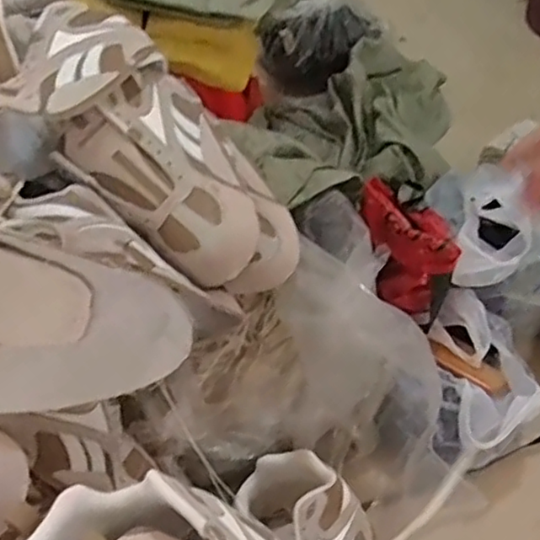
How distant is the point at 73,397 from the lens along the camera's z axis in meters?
0.539

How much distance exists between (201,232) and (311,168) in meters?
0.275

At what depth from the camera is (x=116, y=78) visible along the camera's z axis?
0.658 m

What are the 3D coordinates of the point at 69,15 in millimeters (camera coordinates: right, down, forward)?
(-191, -242, 684)

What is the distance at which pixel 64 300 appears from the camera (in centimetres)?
52.6

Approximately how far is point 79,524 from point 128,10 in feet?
2.507

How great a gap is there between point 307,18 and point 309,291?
0.729 m

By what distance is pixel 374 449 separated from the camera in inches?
30.60

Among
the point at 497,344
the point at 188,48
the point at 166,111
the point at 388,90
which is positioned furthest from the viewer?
the point at 388,90

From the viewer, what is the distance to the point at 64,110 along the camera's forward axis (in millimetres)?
622

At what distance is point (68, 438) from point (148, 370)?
4.00 inches

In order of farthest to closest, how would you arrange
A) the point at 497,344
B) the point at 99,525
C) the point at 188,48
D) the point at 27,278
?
the point at 188,48, the point at 497,344, the point at 27,278, the point at 99,525

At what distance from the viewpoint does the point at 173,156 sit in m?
0.661

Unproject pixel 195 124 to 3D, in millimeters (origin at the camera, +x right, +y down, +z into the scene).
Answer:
(-74, -145, 689)

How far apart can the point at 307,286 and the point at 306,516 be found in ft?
0.802

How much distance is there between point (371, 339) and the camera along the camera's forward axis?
0.665 meters

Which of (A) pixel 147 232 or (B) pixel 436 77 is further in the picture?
(B) pixel 436 77

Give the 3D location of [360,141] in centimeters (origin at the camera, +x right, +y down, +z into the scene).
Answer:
(15.5, -21.3, 110.3)

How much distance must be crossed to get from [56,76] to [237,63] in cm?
38.3

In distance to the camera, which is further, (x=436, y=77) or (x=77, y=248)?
(x=436, y=77)

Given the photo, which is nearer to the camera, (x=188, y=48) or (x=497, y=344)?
(x=497, y=344)

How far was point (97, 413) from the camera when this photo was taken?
0.579 metres

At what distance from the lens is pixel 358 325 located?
0.667m
